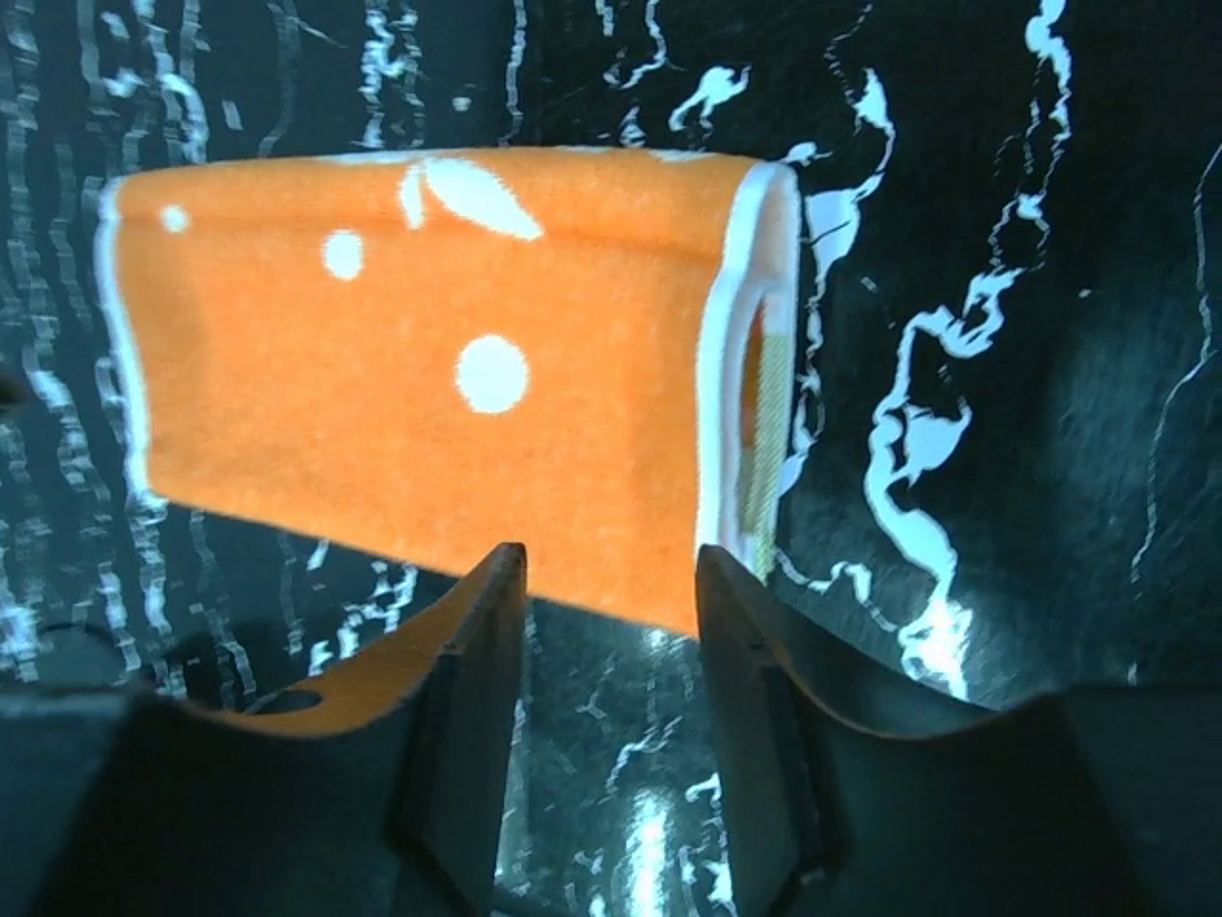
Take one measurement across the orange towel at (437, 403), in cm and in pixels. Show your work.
Actual size ≈ 13.0 cm
Opposite edges: (426, 565), (455, 151)
Size in pixels = √((455 − 426)² + (565 − 151)²) = 415 px
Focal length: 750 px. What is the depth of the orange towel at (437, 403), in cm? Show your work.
Depth = focal length × actual size / size in pixels = 750 × 13.0 / 415 = 23.5 cm
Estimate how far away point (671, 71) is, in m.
0.203
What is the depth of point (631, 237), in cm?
19.1
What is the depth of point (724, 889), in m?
0.254
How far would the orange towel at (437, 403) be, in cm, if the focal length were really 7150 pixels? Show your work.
Depth = focal length × actual size / size in pixels = 7150 × 13.0 / 415 = 224.0 cm
